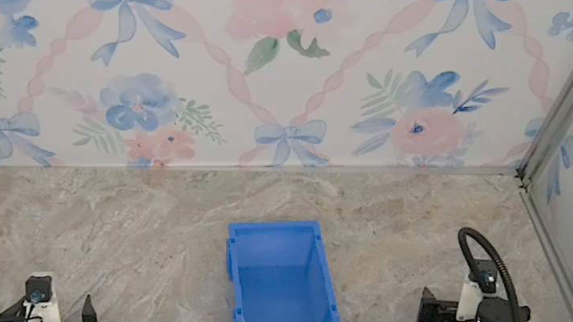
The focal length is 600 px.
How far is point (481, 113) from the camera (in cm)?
115.0
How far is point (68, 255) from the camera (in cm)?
109.5
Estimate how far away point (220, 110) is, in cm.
114.9
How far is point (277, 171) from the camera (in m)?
1.239
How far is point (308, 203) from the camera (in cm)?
117.2
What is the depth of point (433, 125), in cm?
118.2
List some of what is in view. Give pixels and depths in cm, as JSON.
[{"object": "blue plastic bin", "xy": [284, 311], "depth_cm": 101.4}]
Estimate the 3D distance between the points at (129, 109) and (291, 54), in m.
0.322
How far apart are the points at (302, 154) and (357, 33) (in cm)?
28.3
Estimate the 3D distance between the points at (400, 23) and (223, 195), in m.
0.443
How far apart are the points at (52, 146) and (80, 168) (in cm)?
7.0
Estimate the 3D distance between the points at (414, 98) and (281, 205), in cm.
31.9
